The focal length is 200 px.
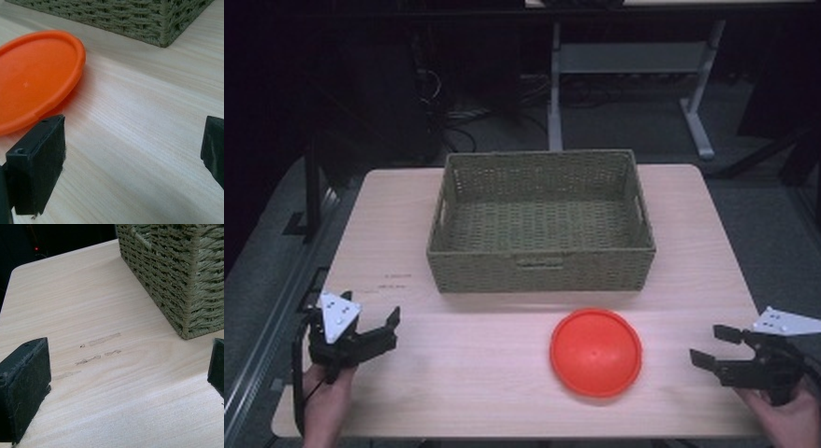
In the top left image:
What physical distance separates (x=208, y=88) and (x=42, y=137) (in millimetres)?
153

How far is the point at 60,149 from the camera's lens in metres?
0.092

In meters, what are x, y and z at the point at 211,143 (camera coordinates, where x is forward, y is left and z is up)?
(0.090, -0.044, -0.014)

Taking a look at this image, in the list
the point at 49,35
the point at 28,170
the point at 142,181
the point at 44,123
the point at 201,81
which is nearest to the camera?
the point at 28,170

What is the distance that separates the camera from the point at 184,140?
6.01 inches

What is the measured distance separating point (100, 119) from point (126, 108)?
25 millimetres

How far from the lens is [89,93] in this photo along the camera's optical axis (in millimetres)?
203

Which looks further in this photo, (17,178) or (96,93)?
(96,93)

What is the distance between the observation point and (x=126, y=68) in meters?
0.214

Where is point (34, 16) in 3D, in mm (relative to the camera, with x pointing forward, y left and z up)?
(339, 129, 161)

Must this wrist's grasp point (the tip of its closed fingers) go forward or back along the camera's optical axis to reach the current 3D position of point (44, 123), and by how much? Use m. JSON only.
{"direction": "back", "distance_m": 0.024}

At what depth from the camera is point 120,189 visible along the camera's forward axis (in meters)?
0.141

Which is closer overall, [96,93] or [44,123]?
[44,123]

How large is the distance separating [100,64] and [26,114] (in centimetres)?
9.8

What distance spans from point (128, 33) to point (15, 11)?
25.0cm

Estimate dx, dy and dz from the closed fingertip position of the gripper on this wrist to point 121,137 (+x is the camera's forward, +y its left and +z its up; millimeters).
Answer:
(53, 2, -14)

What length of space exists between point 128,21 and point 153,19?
36 millimetres

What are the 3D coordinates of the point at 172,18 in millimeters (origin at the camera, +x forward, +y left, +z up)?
(204, -62, 95)

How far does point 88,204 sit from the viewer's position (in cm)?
13.9

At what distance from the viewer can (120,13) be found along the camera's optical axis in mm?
227

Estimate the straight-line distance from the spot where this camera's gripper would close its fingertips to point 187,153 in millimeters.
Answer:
61

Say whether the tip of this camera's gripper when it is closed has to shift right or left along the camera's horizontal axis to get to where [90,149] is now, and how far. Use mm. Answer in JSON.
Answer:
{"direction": "left", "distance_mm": 27}

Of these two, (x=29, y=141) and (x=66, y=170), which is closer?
(x=29, y=141)

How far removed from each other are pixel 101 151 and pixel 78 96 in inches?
2.66

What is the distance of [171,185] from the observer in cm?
13.6

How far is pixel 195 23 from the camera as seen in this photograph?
0.236 meters

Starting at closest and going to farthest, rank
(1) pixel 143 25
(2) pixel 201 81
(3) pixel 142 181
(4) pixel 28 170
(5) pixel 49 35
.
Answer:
(4) pixel 28 170 → (3) pixel 142 181 → (2) pixel 201 81 → (1) pixel 143 25 → (5) pixel 49 35
